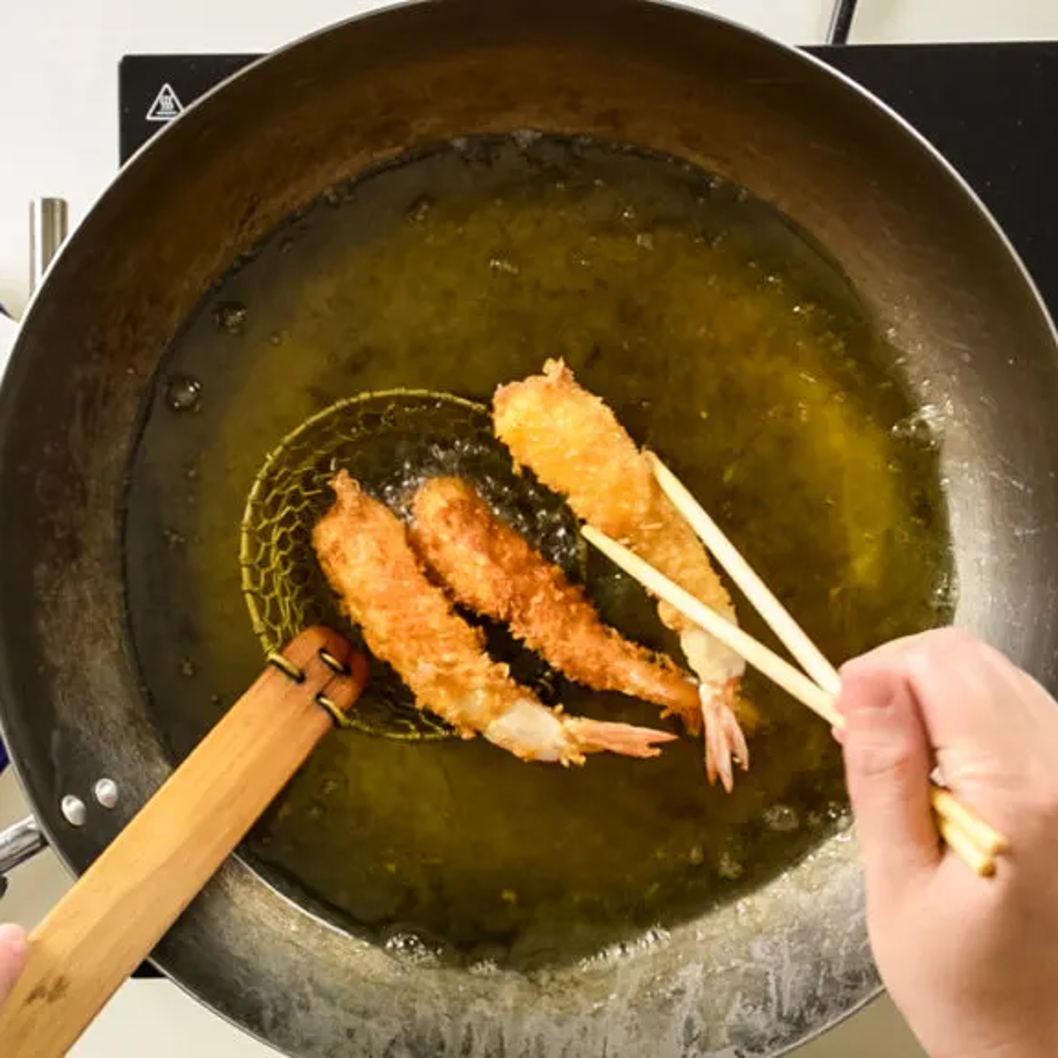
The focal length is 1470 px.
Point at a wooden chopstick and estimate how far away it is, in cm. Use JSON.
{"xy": [777, 669], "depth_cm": 40.5}
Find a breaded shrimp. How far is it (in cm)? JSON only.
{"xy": [629, 518], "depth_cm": 45.6}
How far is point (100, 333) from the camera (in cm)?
44.5
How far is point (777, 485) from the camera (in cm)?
46.9
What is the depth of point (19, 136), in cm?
51.4
